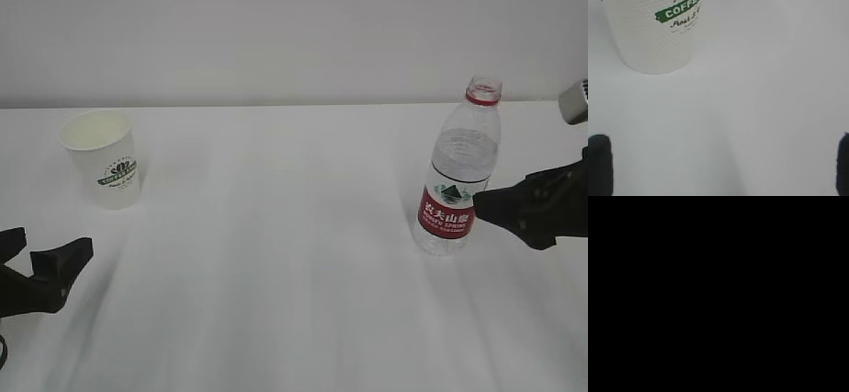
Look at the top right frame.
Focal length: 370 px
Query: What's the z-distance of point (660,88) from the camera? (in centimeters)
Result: Roughly 26.3 cm
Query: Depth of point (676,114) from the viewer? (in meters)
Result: Roughly 0.248 m
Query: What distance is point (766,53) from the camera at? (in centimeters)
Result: Roughly 29.3 cm
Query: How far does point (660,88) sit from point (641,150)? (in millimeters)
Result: Roughly 52 mm
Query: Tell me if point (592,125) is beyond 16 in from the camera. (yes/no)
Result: No
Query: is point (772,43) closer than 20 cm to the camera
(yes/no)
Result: No
